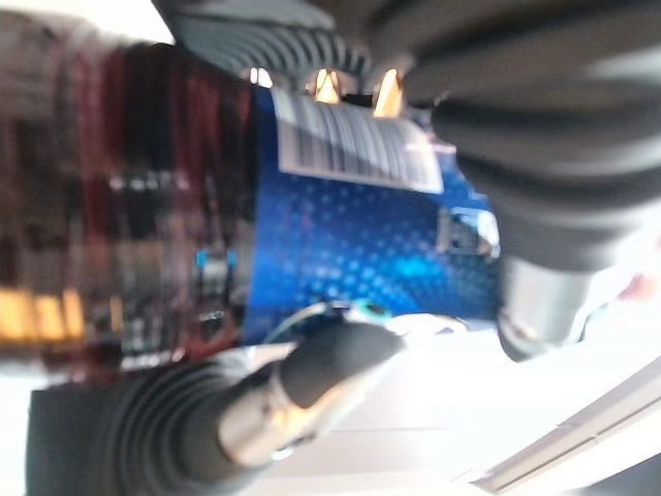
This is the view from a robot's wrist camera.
### The point at 647,19 is how far from the camera?
3.9 centimetres

### Find the depth of the point at 399,116.
7.7 centimetres

### depth of the point at 420,330
8.7 centimetres

### Distance of the point at 364,97 from camera < 4 centimetres? True or false?
False

### What is the distance between the camera and the point at 435,243?
7.8 centimetres

